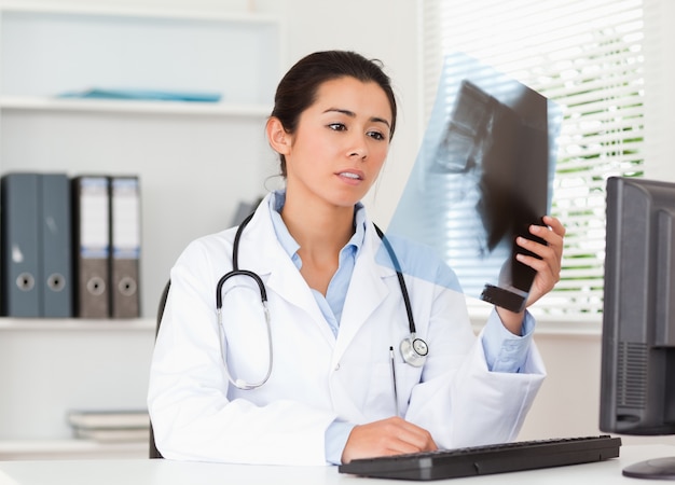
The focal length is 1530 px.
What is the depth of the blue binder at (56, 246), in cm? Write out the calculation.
Opposite edges: (56, 174), (56, 317)
Real span ≈ 29.2 cm
Span in the image = 317 − 174 = 143 px
Distance from the camera = focal length × real span / span in the image = 1530 × 29.2 / 143 = 312.4 cm
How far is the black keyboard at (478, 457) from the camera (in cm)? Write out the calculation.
Opposite edges: (343, 473), (620, 443)
Real span ≈ 34.2 cm
Span in the image = √((620 − 343)² + (473 − 443)²) = 279 px
Distance from the camera = focal length × real span / span in the image = 1530 × 34.2 / 279 = 187.5 cm
